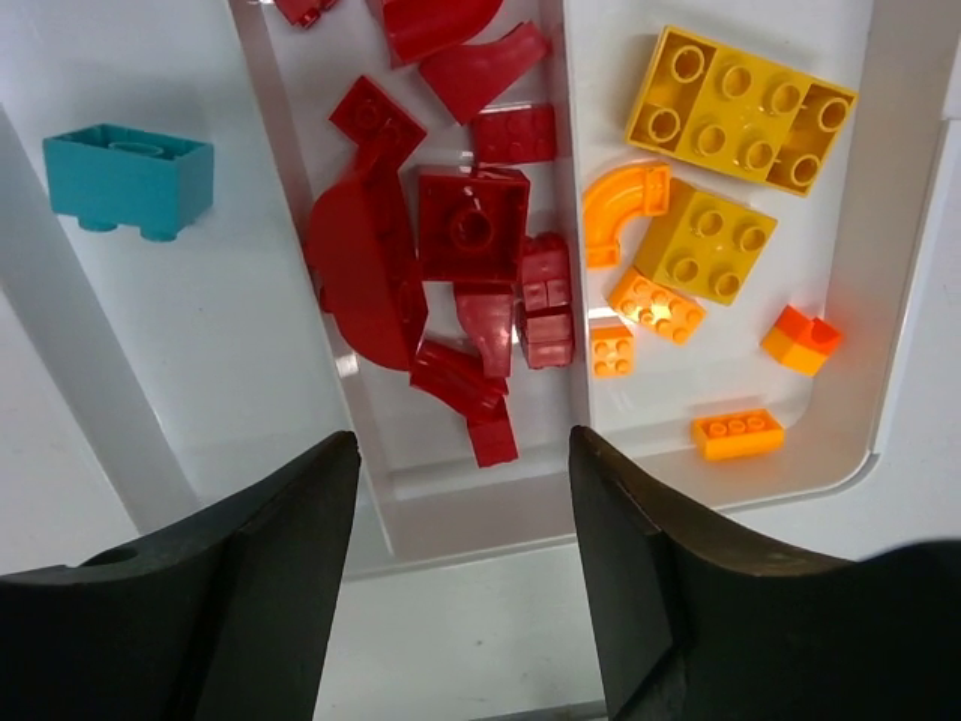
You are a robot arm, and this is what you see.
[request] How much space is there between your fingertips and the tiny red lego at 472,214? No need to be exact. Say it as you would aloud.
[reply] seven centimetres
